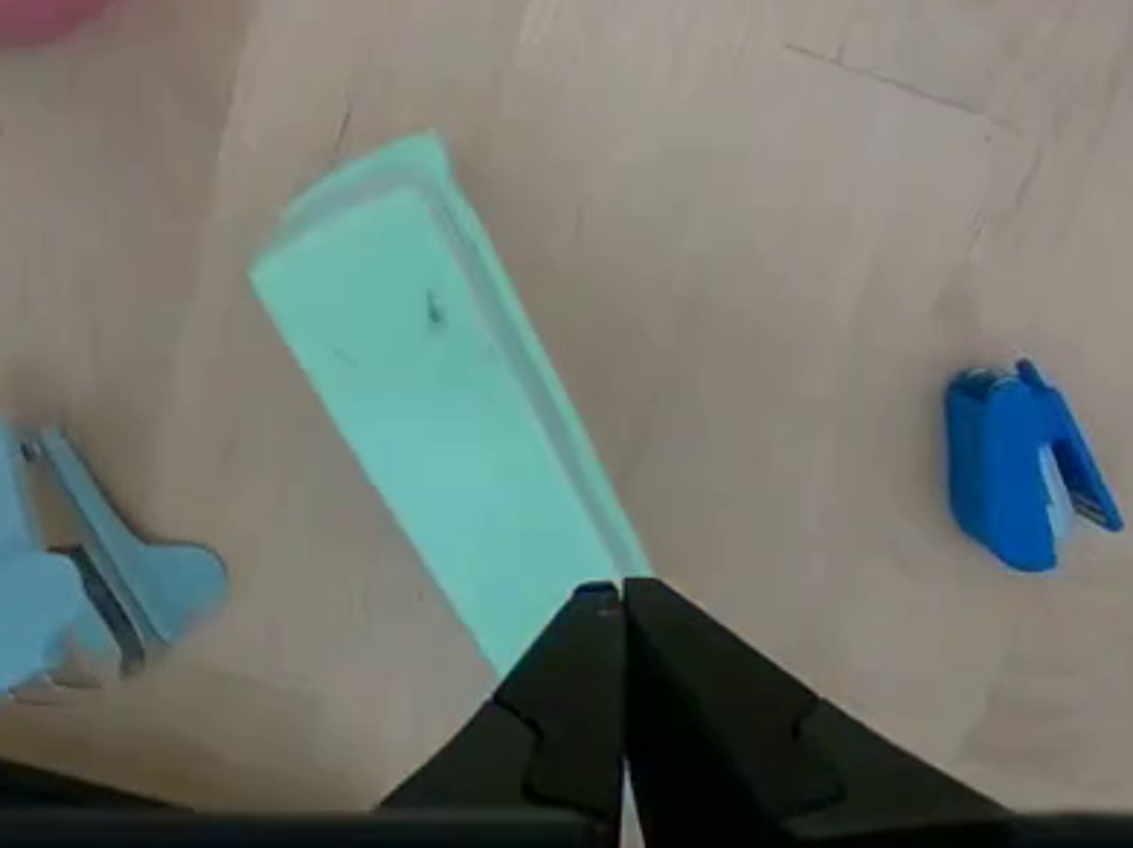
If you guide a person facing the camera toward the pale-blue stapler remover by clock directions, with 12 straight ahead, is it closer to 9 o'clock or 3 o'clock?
3 o'clock.

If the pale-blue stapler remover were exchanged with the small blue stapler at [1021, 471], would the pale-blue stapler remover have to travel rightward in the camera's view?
Yes.

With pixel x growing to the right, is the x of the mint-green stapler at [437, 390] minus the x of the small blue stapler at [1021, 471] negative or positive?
Negative.

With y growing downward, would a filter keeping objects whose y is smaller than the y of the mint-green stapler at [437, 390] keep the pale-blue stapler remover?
No.

